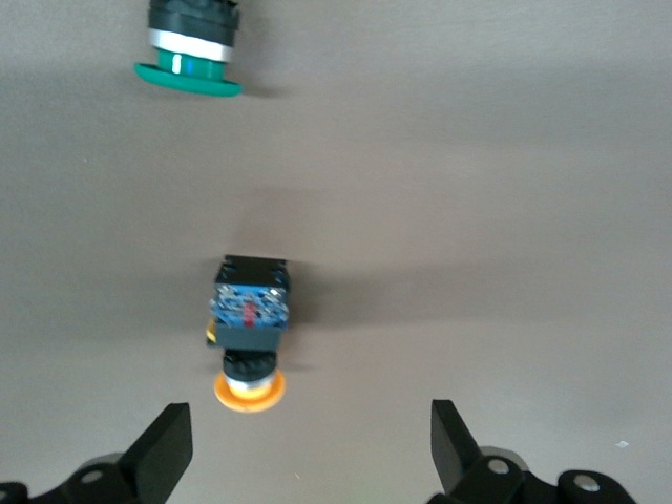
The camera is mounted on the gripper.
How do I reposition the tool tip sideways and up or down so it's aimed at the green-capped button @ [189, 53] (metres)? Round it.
left by 0.04 m / up by 0.13 m

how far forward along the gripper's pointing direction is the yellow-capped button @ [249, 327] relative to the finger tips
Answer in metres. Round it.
0.03 m

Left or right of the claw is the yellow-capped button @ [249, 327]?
left

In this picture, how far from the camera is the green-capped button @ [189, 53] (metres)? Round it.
0.14 m

